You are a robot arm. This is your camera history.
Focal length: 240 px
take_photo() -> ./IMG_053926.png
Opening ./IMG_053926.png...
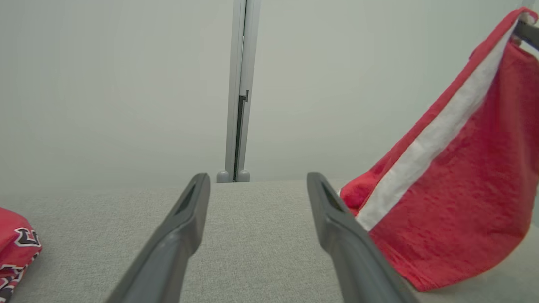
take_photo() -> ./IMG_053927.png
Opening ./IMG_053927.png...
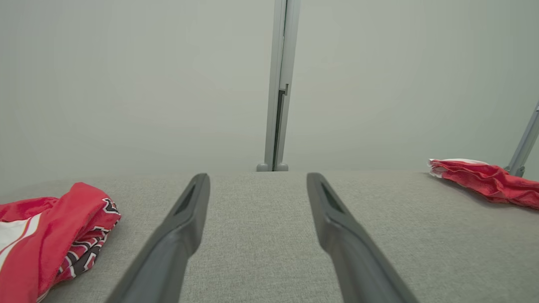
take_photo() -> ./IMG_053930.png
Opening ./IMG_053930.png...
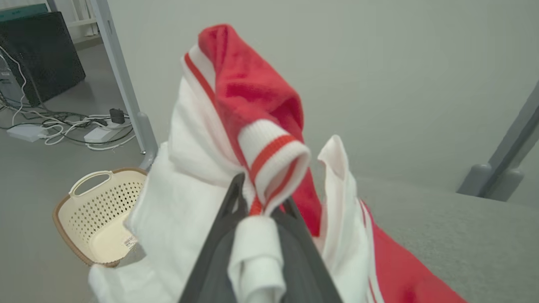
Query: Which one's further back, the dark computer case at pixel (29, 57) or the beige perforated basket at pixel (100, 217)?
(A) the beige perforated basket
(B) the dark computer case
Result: (B) the dark computer case
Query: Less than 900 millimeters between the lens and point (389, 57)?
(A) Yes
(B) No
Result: (A) Yes
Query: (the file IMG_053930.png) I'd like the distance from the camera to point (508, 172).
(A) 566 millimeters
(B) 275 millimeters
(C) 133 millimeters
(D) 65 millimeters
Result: (A) 566 millimeters
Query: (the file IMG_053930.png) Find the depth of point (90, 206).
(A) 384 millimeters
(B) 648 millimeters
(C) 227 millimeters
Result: (B) 648 millimeters
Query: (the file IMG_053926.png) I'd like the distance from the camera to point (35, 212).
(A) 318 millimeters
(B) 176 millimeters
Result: (A) 318 millimeters
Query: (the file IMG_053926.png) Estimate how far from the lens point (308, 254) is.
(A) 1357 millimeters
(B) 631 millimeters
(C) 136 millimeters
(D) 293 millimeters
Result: (D) 293 millimeters
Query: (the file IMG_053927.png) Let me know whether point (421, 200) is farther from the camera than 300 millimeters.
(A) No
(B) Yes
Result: (B) Yes
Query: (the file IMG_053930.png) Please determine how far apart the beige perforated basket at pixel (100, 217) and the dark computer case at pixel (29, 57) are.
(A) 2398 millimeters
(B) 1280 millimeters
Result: (B) 1280 millimeters
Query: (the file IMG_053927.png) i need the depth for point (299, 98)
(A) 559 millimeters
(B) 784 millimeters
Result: (B) 784 millimeters
